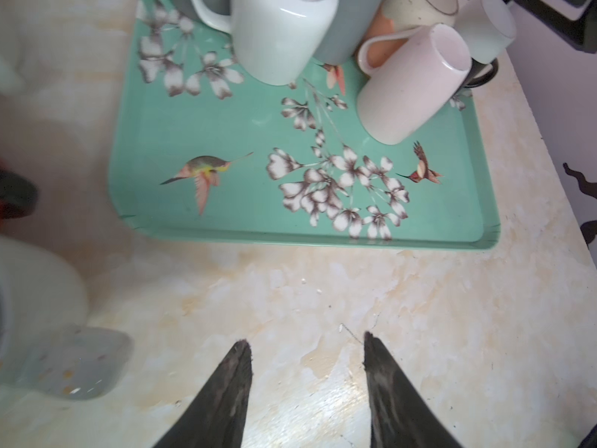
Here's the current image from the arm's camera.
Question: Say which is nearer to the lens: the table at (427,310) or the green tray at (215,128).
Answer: the green tray

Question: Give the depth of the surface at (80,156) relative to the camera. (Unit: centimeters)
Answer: 19.7 cm

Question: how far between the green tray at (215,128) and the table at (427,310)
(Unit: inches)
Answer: 11.5 in

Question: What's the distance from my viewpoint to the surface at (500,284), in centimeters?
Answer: 33.7 cm

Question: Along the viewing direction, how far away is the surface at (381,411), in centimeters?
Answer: 8.1 cm

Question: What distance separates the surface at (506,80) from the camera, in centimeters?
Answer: 46.4 cm

